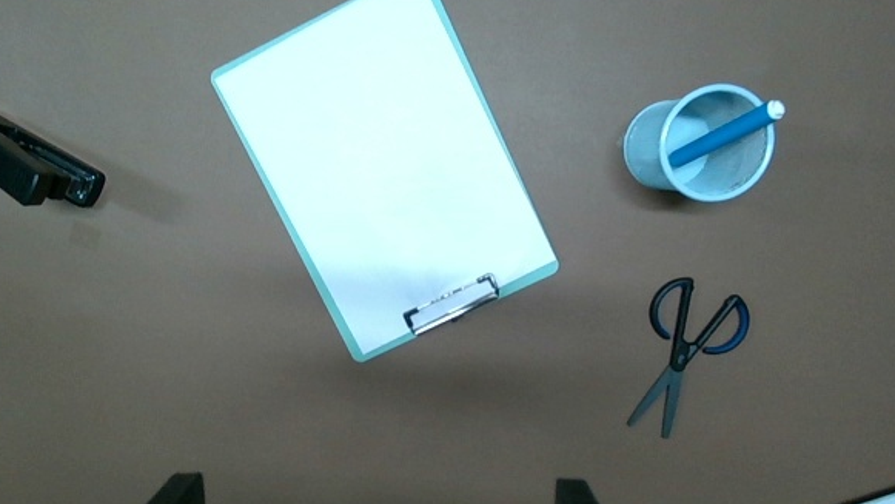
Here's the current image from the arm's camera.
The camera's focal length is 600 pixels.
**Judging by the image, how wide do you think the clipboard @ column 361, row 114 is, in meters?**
0.220

